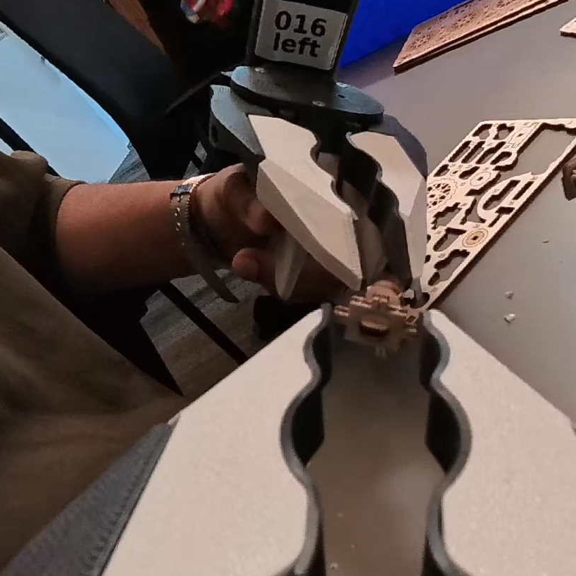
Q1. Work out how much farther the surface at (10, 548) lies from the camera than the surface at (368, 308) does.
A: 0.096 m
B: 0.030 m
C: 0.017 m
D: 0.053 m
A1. A

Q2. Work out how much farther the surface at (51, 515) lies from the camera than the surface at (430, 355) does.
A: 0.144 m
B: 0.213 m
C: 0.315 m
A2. A

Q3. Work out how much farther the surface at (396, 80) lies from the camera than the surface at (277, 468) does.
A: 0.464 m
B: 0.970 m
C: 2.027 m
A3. A

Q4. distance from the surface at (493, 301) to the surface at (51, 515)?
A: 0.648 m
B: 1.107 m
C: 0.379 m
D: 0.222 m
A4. D

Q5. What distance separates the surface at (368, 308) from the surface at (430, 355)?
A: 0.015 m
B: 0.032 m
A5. B

